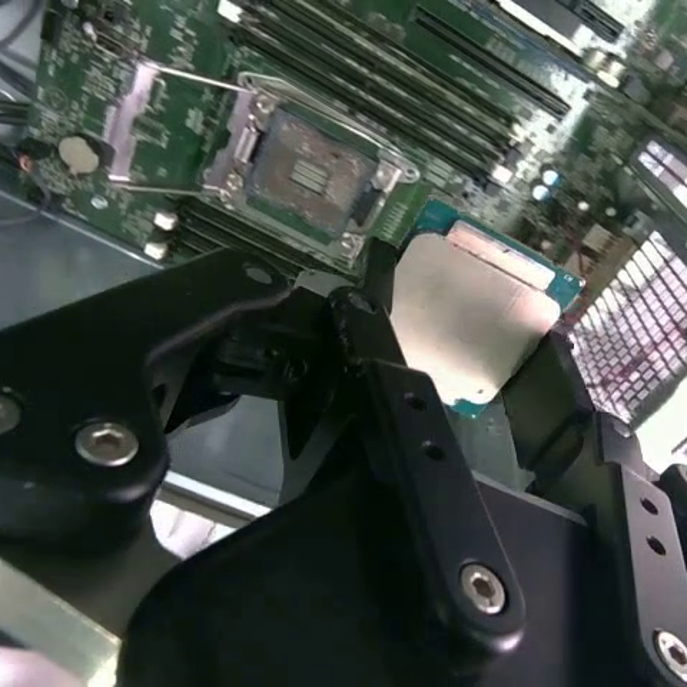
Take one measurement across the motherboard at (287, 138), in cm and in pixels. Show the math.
Real size ≈ 32.9 cm
Edges: (26, 138), (641, 138)
Apparent size = 641 - 26 = 615 px
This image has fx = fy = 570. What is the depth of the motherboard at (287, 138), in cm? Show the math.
Depth = focal length × real size / apparent size = 570 × 32.9 / 615 = 30.5 cm
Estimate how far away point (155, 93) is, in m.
0.290
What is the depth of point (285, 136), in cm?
29.7
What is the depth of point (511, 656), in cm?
6.4
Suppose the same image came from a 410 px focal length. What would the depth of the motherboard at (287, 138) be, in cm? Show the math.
Depth = focal length × real size / apparent size = 410 × 32.9 / 615 = 21.9 cm
